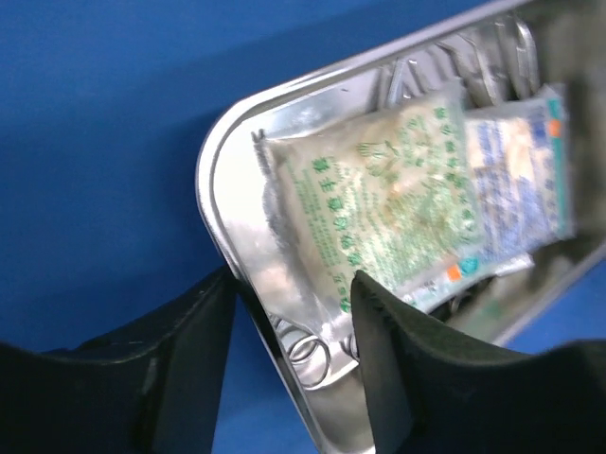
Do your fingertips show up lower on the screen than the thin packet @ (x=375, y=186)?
yes

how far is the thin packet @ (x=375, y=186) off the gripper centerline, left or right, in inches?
1.3 in to the right

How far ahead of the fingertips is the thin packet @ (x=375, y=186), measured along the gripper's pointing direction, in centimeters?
about 3.0 cm

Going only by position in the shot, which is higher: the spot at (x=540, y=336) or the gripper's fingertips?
the gripper's fingertips

